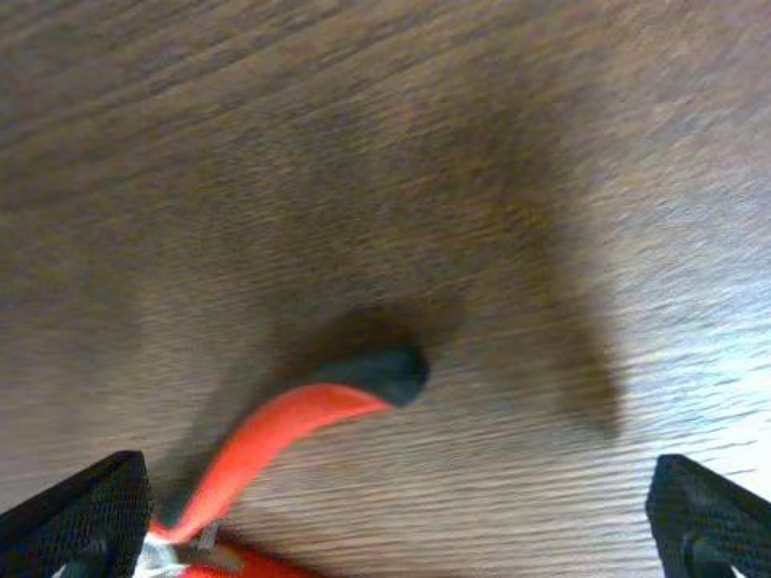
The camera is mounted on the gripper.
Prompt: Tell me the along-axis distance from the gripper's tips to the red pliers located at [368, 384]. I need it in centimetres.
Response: 2.0 cm

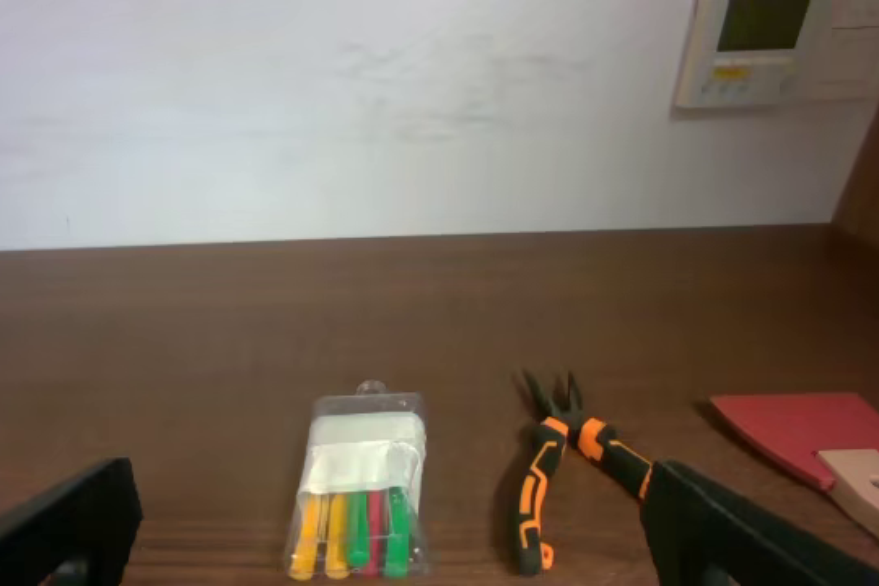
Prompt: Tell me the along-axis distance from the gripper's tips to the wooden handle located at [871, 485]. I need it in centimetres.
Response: 14.3 cm

